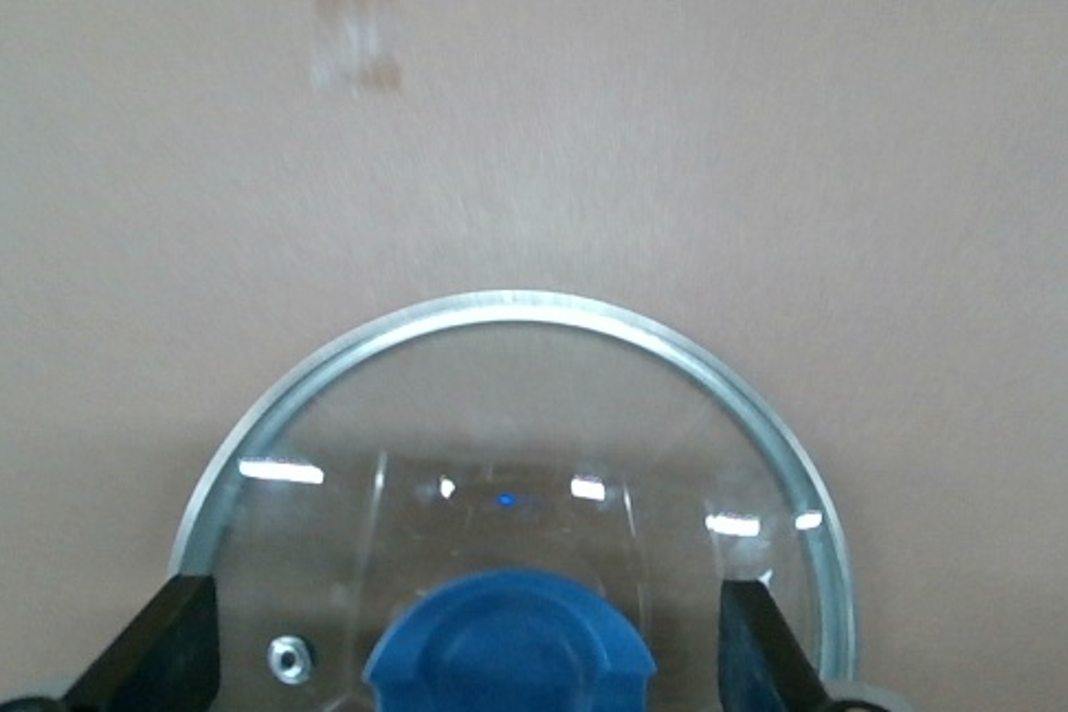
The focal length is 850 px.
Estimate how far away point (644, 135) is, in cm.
22.5
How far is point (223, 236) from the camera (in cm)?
22.0
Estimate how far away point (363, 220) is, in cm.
22.1
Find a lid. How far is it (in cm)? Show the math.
Position in the image: (471, 434)
Opposite edges: (179, 540), (842, 540)
Apparent size = 842 - 179 = 663 px
True size ≈ 16.8 cm
Distance = focal length × true size / apparent size = 850 × 16.8 / 663 = 21.5 cm
